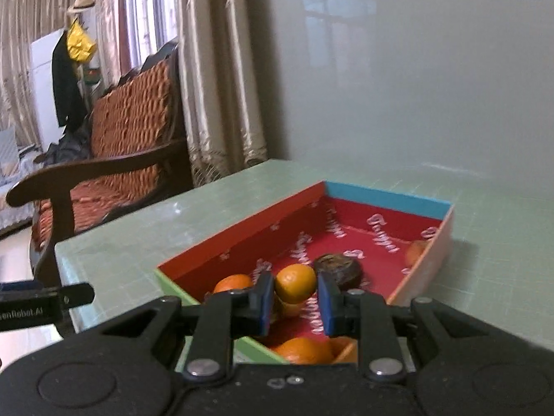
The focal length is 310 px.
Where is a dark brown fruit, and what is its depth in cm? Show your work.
Position in the image: (340, 269)
Opposite edges: (320, 256), (361, 281)
Size in pixels = √((361 − 320)² + (281 − 256)²) = 48 px
Actual size ≈ 4.3 cm
Distance = focal length × actual size / size in pixels = 310 × 4.3 / 48 = 27.8 cm
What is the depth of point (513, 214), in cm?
36.4
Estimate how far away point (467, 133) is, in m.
0.473
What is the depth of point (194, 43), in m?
0.674
